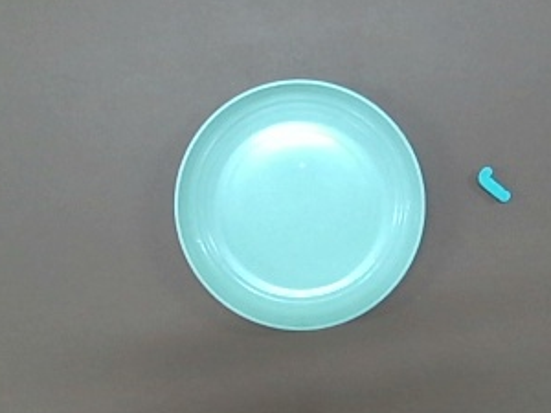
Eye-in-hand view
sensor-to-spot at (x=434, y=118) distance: 57.9 centimeters.
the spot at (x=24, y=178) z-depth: 59.2 centimeters.
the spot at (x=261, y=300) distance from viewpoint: 57.7 centimeters.
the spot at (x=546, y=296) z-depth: 58.5 centimeters.
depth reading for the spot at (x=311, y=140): 57.7 centimeters.
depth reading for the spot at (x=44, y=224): 59.4 centimeters.
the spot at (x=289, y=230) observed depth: 58.2 centimeters.
